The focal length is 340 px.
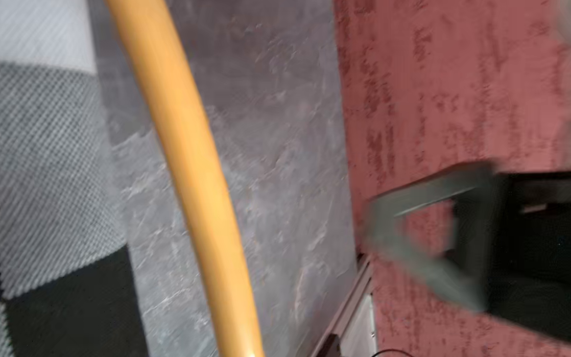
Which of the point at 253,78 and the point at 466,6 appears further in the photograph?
the point at 466,6

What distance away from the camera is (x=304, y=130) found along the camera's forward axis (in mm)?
405

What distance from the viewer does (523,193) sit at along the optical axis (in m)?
0.171

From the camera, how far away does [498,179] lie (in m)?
0.168

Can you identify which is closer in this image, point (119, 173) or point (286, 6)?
point (119, 173)

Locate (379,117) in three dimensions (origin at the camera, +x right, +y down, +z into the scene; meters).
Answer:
(0.150, -0.089, 0.584)

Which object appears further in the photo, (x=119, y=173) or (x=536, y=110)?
(x=536, y=110)

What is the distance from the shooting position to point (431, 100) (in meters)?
0.548

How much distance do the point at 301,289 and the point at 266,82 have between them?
207mm

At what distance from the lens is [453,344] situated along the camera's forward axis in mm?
607

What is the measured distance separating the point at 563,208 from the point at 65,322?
20.6cm

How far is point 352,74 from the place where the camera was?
1.935ft

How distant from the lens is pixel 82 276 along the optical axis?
0.129m

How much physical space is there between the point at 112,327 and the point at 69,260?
3.5 cm

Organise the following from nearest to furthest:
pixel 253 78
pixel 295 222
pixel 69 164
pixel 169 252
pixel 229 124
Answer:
1. pixel 69 164
2. pixel 169 252
3. pixel 229 124
4. pixel 253 78
5. pixel 295 222

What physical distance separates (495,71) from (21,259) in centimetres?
57.0

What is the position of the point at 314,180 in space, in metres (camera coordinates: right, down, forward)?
(0.034, 0.004, 0.426)

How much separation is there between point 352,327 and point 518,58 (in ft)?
1.373

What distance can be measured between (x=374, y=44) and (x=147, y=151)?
464 millimetres

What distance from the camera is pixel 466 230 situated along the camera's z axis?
160 mm

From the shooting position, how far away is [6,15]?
0.107m

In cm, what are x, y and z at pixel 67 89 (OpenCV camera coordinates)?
(-8.2, -3.1, 12.6)

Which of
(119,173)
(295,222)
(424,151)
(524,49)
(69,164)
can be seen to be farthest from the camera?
(424,151)
